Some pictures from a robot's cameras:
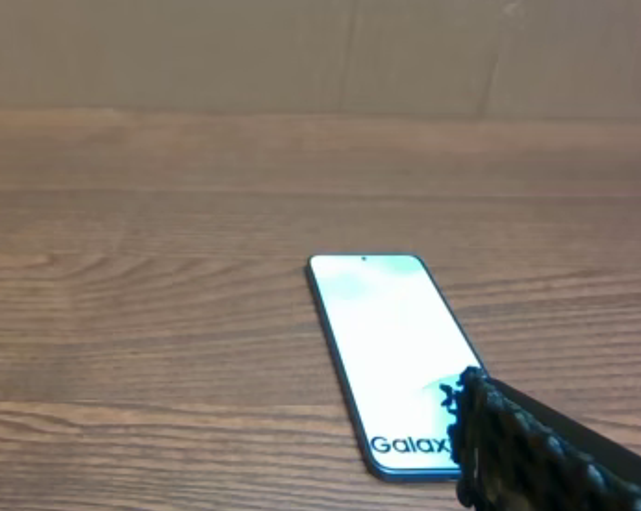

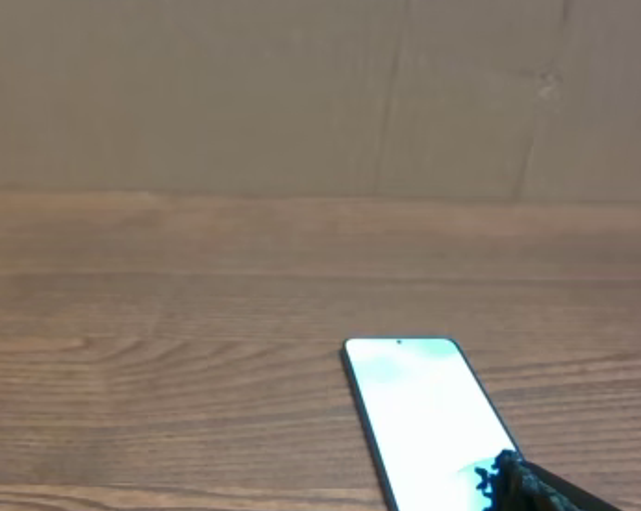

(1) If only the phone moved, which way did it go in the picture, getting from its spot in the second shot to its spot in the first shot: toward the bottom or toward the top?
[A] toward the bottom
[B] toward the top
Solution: [B]
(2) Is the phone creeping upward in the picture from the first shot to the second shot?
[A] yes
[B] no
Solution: [B]
